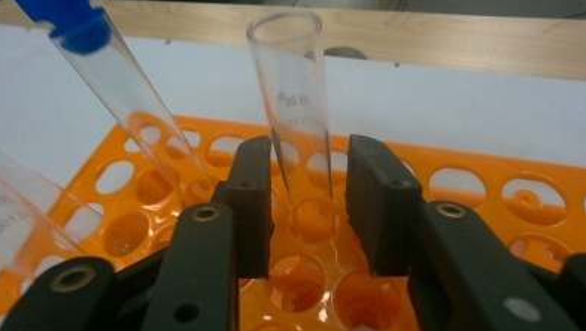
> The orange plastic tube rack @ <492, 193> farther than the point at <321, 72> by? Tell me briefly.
That's about 1.6 inches.
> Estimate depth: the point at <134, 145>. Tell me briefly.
Its depth is about 6.0 inches.
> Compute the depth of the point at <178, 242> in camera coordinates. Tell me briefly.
Roughly 2.4 inches from the viewpoint.
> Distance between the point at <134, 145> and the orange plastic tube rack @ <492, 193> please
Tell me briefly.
approx 5.9 inches
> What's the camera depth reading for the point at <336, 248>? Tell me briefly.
It's 4.0 inches away.
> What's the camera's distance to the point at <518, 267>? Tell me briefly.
Somewhere near 2.2 inches.
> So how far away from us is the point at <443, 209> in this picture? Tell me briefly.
2.9 inches, roughly.
